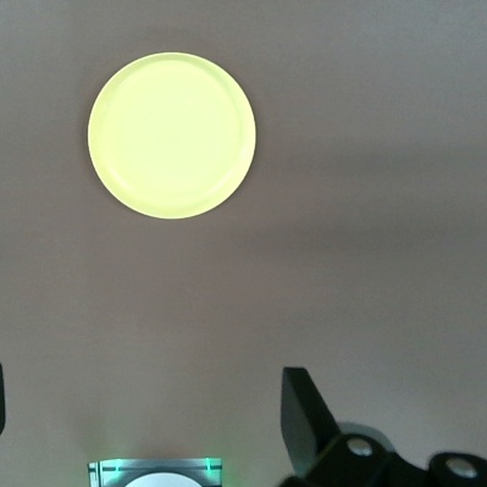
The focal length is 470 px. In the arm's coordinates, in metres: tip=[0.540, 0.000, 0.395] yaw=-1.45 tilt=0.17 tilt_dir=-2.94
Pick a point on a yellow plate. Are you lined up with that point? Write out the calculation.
Yellow plate: at (171, 120)
Where the gripper would land: (160, 161)
Offset right in the image ≈ 0.014 m
Offset up in the image ≈ 0.047 m
Image right, in the arm's axes = (cos(yaw), sin(yaw)) = (cos(-1.45), sin(-1.45)) = (0.121, -0.993)
Image up, in the arm's axes = (-sin(yaw), cos(yaw)) = (0.993, 0.121)
Move = offset right × image right + offset up × image up = 0.014 × (0.121, -0.993) + 0.047 × (0.993, 0.121) = (0.048, -0.008) m
New position = tip + move = (0.540, 0.000) + (0.048, -0.008) = (0.588, -0.008) m
Distance to move = √(0.048² + (-0.008)²) = 0.049 m
Lined up (within 0.02 m)? 0.049 ≥ 0.02, so no
